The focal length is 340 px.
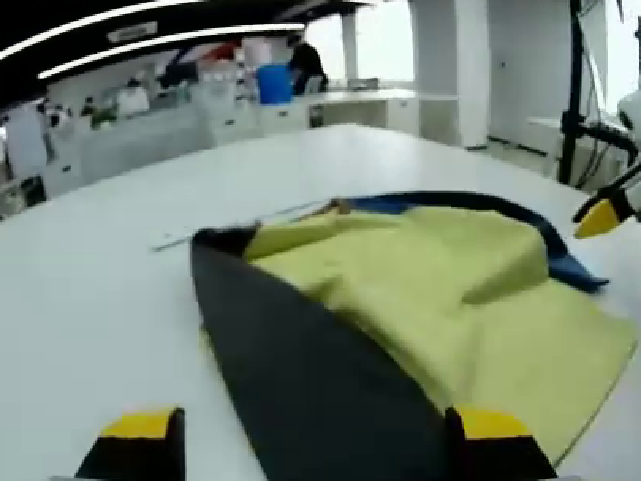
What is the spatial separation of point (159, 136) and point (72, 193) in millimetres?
326

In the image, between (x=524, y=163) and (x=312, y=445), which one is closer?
(x=312, y=445)

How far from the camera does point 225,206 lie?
1.692 ft

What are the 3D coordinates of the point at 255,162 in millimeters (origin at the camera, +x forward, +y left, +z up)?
(765, 151, 185)

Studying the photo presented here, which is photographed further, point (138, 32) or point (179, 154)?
point (138, 32)

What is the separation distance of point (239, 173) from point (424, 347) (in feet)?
1.882

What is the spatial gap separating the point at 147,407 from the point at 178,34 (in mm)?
6669

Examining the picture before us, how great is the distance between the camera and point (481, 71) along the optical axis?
3682 mm

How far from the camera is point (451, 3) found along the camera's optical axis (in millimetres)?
3179

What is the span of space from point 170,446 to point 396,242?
1.050 ft

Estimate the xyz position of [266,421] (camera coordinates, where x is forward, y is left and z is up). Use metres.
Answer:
(0.170, 0.031, -0.103)

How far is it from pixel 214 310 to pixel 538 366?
25.3cm

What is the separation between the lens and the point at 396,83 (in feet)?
16.393

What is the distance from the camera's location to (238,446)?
0.166 metres

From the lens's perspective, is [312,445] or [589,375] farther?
[589,375]

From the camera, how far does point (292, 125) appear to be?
247.7 cm

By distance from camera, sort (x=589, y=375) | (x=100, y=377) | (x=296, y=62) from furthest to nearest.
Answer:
(x=296, y=62) → (x=100, y=377) → (x=589, y=375)

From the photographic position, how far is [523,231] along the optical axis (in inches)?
11.53

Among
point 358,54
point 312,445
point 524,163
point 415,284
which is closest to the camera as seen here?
point 312,445

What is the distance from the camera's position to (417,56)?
4108 mm

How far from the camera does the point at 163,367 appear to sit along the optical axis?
0.733ft

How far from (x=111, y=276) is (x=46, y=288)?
112 mm

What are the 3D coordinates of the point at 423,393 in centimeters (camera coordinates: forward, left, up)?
(17.4, -6.0, -8.7)
